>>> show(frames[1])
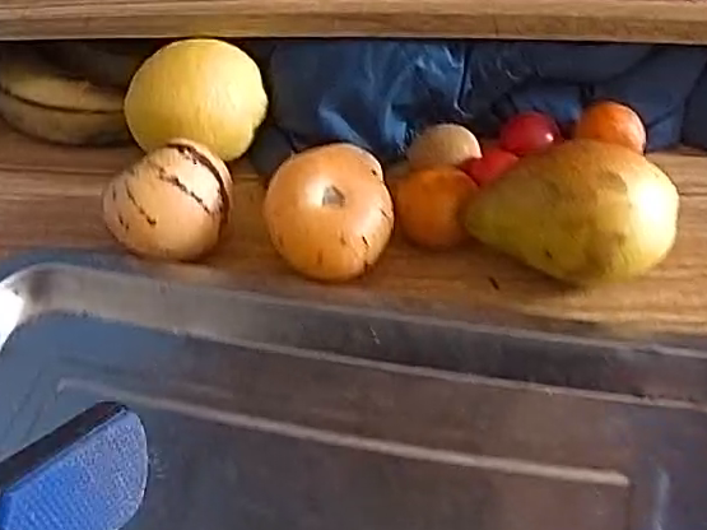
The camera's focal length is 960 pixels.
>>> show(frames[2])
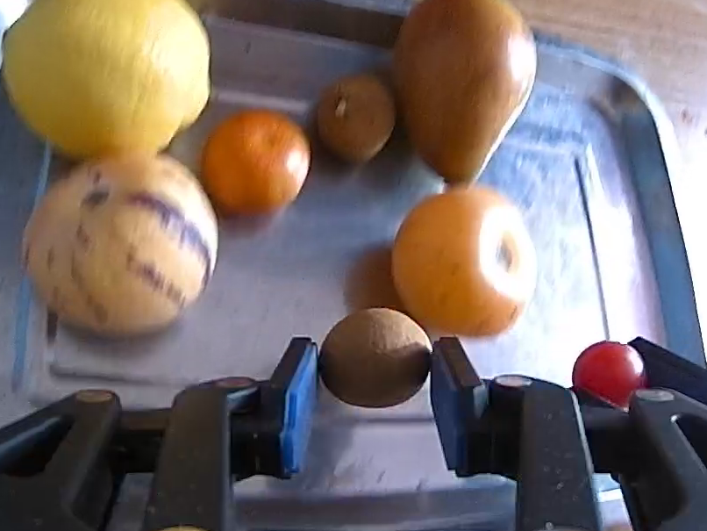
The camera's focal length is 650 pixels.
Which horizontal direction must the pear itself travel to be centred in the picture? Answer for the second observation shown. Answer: left
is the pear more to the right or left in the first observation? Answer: right
